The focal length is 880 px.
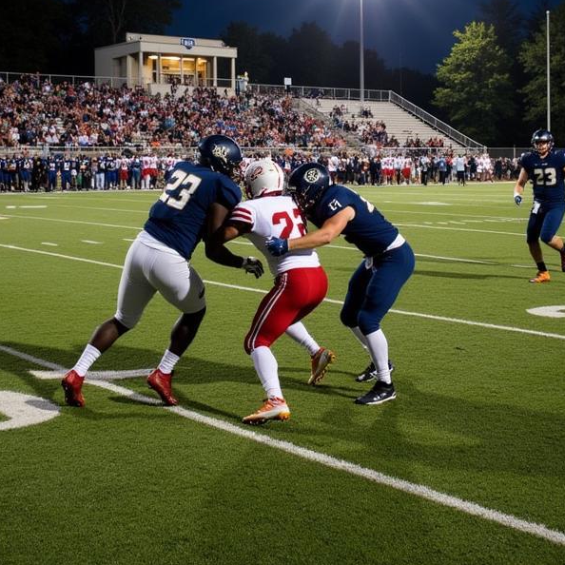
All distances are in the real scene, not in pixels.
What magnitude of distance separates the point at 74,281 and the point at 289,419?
6133 mm

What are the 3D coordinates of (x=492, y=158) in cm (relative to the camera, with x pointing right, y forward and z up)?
(1365, 5667, 809)

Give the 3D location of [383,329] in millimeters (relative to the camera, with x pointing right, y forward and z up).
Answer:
(928, 8118, -425)

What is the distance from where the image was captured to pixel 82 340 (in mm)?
7675

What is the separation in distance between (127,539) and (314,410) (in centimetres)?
211

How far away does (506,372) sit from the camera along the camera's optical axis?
6557 millimetres

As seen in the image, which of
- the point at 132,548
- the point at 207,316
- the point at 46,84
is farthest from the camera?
the point at 46,84

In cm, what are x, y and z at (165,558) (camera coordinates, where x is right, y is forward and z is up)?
(-47, 367, -112)

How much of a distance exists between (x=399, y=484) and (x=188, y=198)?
2195mm

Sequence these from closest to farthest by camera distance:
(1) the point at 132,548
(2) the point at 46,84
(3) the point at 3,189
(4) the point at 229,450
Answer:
(1) the point at 132,548 → (4) the point at 229,450 → (3) the point at 3,189 → (2) the point at 46,84

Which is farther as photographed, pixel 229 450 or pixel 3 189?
pixel 3 189

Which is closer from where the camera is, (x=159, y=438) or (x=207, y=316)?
(x=159, y=438)

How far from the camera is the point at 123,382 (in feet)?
20.9

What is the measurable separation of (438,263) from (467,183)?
115 ft

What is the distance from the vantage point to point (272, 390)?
539 cm

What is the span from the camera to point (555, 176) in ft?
36.9

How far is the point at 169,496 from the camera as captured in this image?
4.28 metres

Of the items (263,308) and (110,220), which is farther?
(110,220)

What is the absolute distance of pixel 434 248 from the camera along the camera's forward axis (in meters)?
14.5

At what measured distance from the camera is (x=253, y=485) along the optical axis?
4420 millimetres

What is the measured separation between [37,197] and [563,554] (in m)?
29.7

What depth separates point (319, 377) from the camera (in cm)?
633

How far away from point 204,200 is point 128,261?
2.15ft
